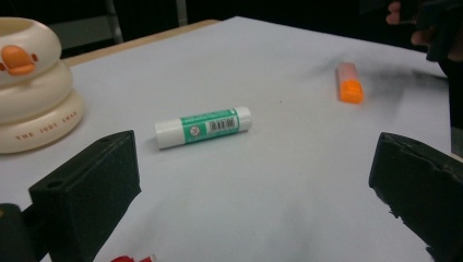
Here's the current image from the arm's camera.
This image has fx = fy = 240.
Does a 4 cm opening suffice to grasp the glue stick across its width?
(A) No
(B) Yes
(B) Yes
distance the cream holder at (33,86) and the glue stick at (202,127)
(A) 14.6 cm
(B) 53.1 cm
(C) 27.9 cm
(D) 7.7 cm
(A) 14.6 cm
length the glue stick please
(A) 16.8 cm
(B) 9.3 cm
(B) 9.3 cm
